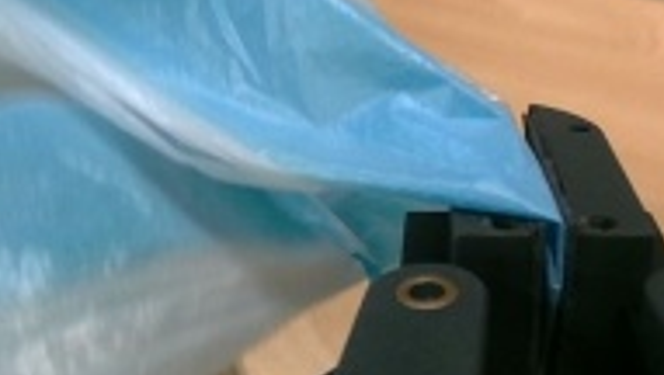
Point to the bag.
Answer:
(67, 112)

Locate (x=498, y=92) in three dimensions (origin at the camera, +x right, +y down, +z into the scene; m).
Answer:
(0.087, -0.050, 0.383)

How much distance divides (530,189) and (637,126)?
287 millimetres

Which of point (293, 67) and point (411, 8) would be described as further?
point (411, 8)

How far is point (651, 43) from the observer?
1.255 feet

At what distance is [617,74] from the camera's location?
0.372 meters

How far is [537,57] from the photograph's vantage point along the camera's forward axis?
39.5 cm

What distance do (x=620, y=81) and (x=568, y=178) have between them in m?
0.311

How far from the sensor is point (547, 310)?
79 millimetres

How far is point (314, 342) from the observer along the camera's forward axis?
1.004ft

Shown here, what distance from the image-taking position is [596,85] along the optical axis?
0.370 m

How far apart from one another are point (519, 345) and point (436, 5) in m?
0.393

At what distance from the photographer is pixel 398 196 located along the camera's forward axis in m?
0.096

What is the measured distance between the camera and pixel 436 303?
69 millimetres

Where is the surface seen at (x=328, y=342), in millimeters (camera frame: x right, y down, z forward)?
(0, 60, 304)

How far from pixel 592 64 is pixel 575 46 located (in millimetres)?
18

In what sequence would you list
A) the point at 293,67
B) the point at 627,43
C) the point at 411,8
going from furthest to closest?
the point at 411,8, the point at 627,43, the point at 293,67

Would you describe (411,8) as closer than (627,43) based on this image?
No
